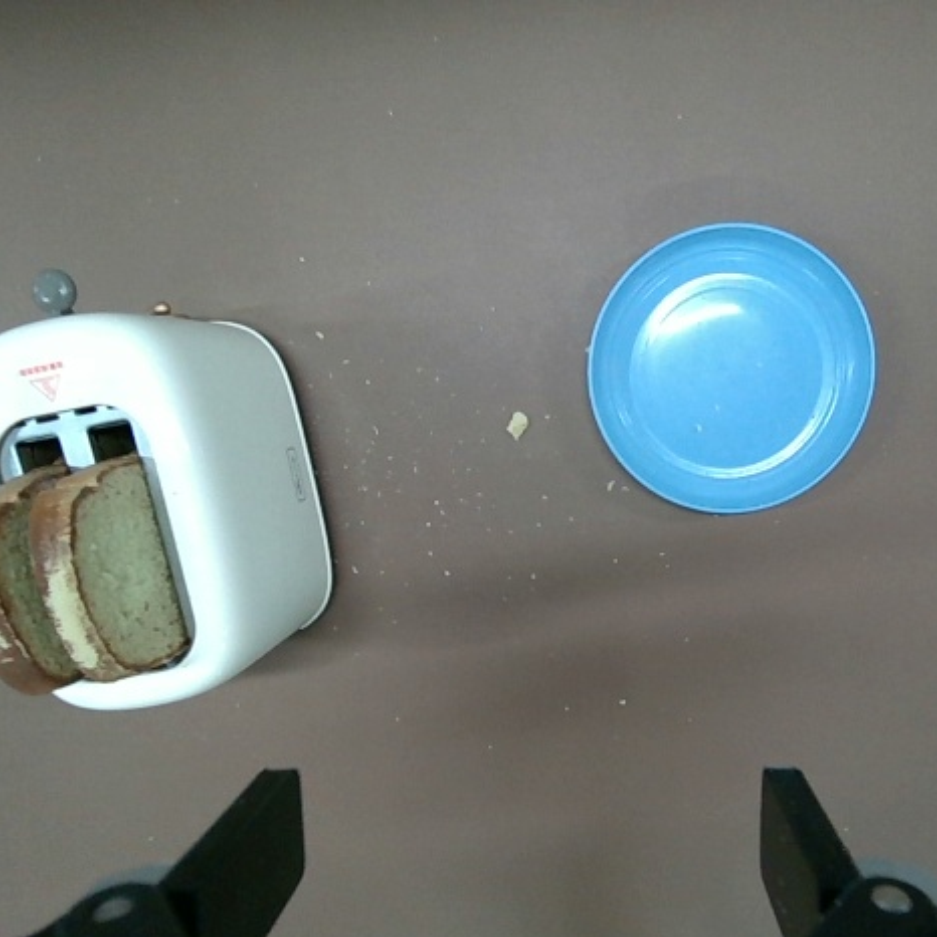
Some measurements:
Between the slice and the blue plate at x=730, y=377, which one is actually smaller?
slice
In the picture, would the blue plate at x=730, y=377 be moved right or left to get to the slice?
left
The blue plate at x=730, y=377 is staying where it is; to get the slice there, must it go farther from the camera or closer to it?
farther
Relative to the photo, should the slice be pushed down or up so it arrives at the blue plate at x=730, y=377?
up
